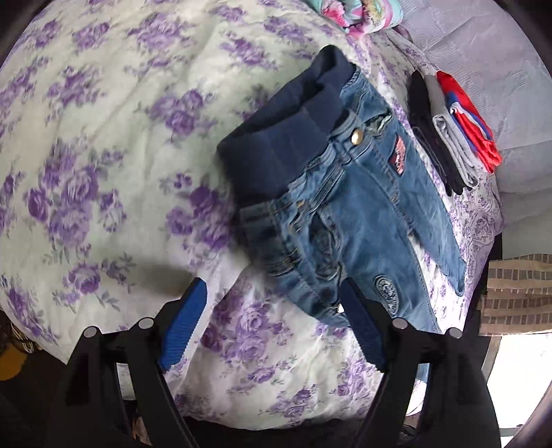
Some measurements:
Prompt: is the purple-flowered bedspread at column 104, row 138 nearer to camera compared to the surface at column 426, row 268
Response: yes

Prompt: how far away is the surface at column 255, row 161 from the camera in this shot
Response: 4.6 inches

Prompt: Checking: how far is the surface at column 219, row 315 from my camera right now?
Response: 5.3 inches

Prompt: How far back is the surface at column 229, row 331 relative to the surface at column 158, row 389, as seen by the camera?
Response: 3.8 inches

Prompt: Tell me how far into the scene the surface at column 249, row 149 sits, measured from the camera.
Response: 4.6 inches

Prompt: Can you tell how far the surface at column 389, row 102 is from the camera?
Response: 11.6 inches

